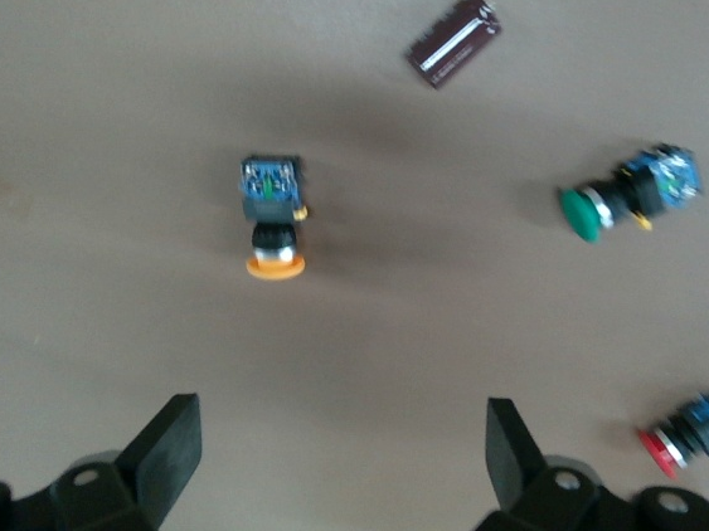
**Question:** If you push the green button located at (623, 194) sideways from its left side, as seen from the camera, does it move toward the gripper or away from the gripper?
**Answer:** Away from the gripper.

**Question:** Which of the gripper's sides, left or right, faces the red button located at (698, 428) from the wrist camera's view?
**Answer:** Right.

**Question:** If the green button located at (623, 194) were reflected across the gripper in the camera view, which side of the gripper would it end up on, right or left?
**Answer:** Left.

